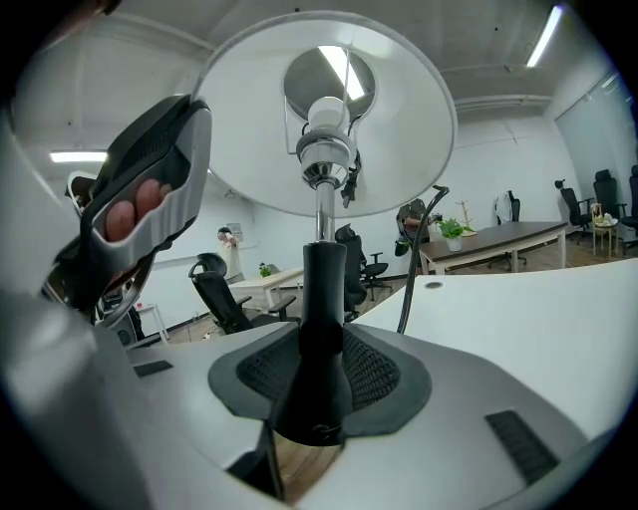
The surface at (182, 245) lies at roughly 3.0 meters from the camera.
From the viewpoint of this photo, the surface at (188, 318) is 2.8 meters away.
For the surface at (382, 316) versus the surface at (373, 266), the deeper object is the surface at (373, 266).
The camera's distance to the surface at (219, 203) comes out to 4.0 meters.
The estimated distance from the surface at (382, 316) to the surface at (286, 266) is 4.2 meters.
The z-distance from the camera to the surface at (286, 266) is 4.4 meters.
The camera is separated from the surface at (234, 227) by 4.3 meters.
